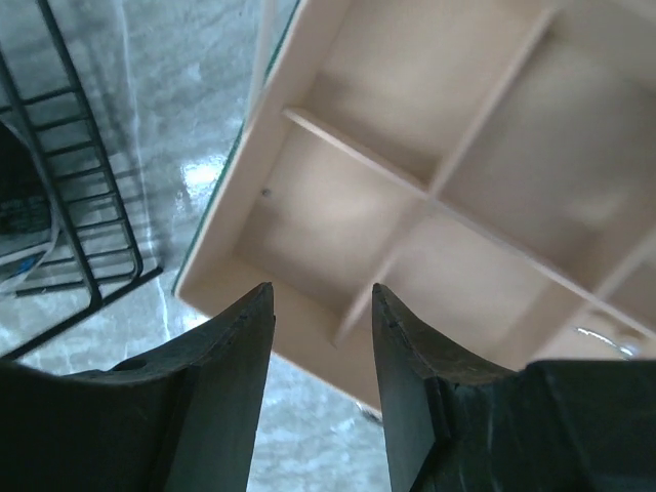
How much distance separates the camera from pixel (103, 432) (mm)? I'd say 48 millimetres.
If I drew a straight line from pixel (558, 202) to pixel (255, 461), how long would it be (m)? That's roughly 0.245 metres.
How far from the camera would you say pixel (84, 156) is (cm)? Estimated at 21.8 centimetres.
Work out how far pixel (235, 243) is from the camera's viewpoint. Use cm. The depth is 21.6 centimetres.
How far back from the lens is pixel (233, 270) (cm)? Estimated at 21.0 centimetres.
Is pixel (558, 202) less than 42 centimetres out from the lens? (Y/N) Y.
